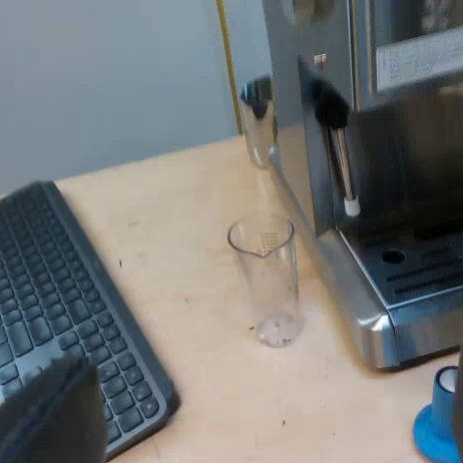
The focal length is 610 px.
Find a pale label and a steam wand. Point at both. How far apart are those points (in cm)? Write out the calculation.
Pale label: pixel (430, 50), depth ≈ 34.8 cm
Steam wand: pixel (344, 170), depth ≈ 50.5 cm
Difference across the image ≈ 5.4 cm
Depth difference = 50.5 - 34.8 = 15.7 cm
Distance = √(difference across the image² + depth difference²) = √(5.4² + 15.7²) = 16.6 cm
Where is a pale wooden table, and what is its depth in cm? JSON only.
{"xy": [185, 190], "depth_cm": 74.5}
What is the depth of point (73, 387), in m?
0.101
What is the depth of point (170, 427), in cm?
48.2
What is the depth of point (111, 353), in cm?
53.0
